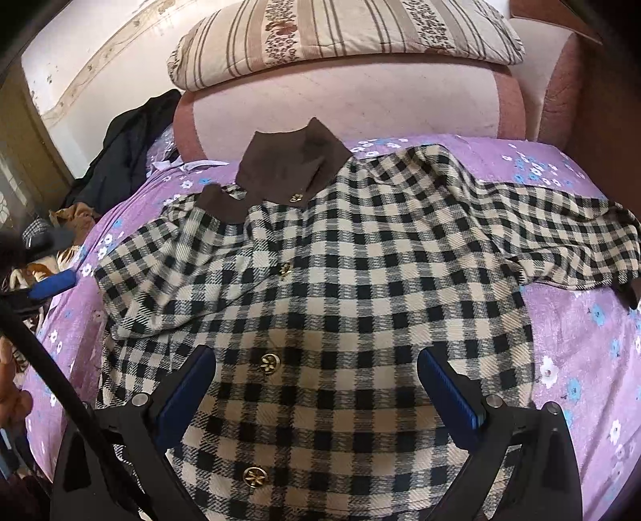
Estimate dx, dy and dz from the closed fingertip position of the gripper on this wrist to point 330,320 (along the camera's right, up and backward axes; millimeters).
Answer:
(10, 3, -57)

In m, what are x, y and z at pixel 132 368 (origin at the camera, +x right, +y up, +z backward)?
(-0.184, -0.093, -0.182)

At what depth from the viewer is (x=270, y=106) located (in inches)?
15.22

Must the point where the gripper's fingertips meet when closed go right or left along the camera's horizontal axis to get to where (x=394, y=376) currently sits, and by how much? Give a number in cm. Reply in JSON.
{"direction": "right", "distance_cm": 5.2}

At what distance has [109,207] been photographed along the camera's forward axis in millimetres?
423

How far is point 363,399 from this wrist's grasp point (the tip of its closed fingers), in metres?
0.057

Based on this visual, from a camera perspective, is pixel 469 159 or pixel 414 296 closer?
pixel 414 296

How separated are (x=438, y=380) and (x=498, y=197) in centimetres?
23.5

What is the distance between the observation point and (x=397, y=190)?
0.255 meters

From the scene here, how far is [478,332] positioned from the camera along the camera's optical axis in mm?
149

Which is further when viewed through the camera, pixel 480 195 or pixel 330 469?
pixel 480 195

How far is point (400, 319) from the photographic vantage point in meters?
0.173

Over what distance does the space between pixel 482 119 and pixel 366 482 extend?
58.1 centimetres

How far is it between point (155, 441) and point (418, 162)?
316 millimetres

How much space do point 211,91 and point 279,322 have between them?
49.9 centimetres

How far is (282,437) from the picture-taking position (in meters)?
0.136

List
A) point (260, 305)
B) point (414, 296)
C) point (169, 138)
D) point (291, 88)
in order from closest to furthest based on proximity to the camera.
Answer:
1. point (414, 296)
2. point (260, 305)
3. point (291, 88)
4. point (169, 138)

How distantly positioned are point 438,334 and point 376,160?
24.1 cm

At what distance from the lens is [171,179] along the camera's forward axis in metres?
0.476

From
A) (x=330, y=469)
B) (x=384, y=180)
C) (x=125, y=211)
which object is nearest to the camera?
(x=330, y=469)

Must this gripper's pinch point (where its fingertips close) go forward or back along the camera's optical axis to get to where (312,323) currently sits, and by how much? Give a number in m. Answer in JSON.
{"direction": "forward", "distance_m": 0.057}

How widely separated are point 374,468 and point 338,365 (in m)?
0.078

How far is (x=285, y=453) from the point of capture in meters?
0.128

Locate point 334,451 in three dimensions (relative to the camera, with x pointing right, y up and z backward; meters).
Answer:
(0.012, -0.110, -0.126)

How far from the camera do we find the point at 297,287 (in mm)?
208

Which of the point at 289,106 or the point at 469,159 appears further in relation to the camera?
the point at 289,106

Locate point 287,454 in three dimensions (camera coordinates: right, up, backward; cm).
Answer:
(-1.8, -11.5, -12.7)
